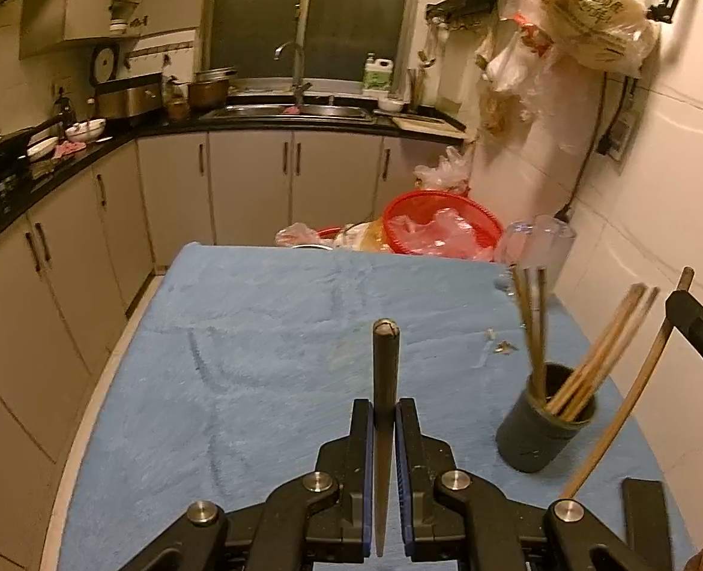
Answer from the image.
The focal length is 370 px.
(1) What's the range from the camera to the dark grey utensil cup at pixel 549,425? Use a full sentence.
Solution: Seen from the camera, the dark grey utensil cup at pixel 549,425 lies at a depth of 290 millimetres.
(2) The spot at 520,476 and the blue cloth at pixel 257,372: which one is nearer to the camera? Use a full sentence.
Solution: Measured from the camera, the closer of the spot at 520,476 and the blue cloth at pixel 257,372 is the spot at 520,476.
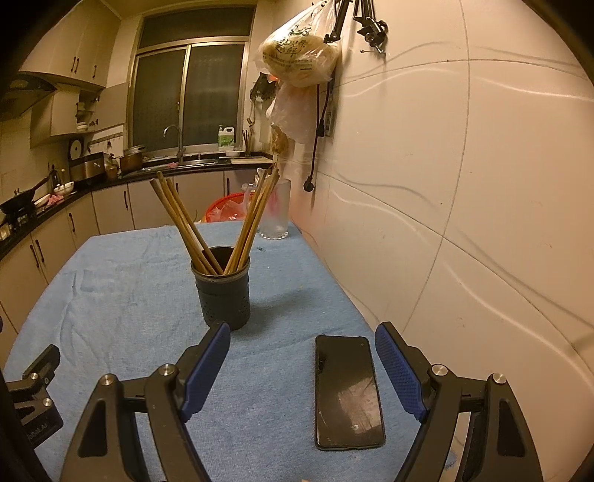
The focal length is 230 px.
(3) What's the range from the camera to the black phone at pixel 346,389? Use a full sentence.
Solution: Seen from the camera, the black phone at pixel 346,389 lies at a depth of 237 millimetres.
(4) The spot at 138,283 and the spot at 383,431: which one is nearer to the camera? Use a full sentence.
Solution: Measured from the camera, the closer of the spot at 138,283 and the spot at 383,431 is the spot at 383,431.
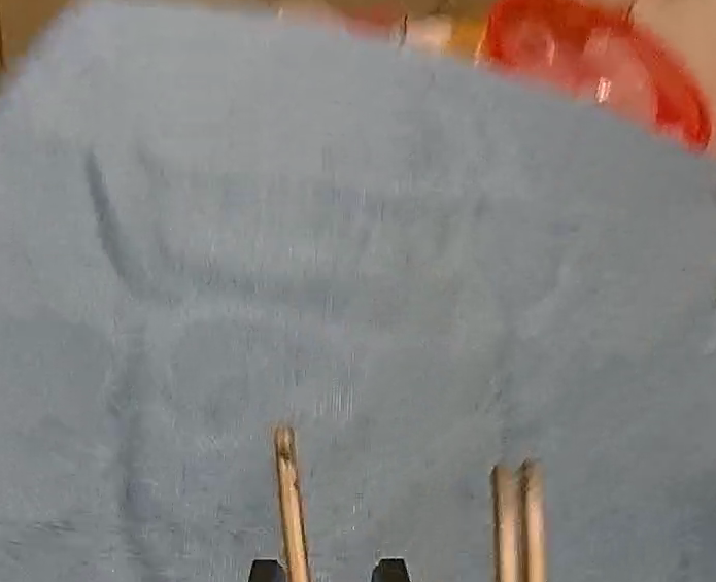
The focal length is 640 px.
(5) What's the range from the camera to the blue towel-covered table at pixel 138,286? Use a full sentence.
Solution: Seen from the camera, the blue towel-covered table at pixel 138,286 lies at a depth of 272 millimetres.
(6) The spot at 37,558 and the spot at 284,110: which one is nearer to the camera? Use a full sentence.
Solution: Measured from the camera, the closer of the spot at 37,558 and the spot at 284,110 is the spot at 37,558.
